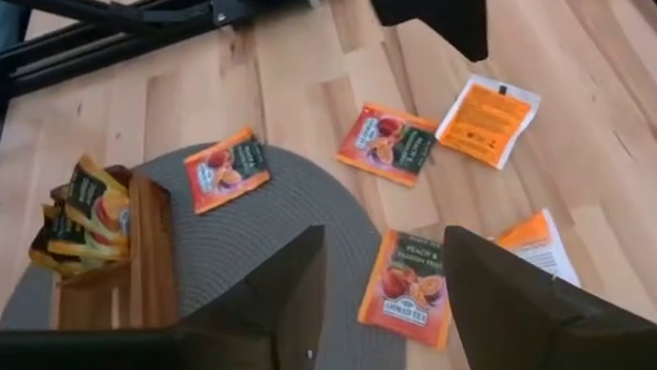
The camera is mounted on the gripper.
camera distance: the sachets at [408, 286] less than the spot at [166, 242]? Format: JSON

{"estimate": true}

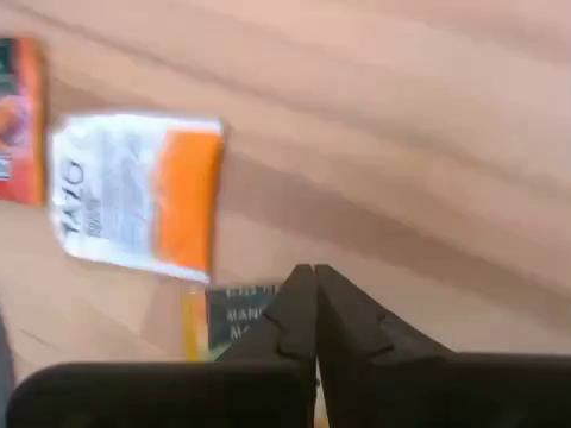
camera distance: the spot at [314, 240] less than the spot at [60, 320]? Format: JSON

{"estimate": true}

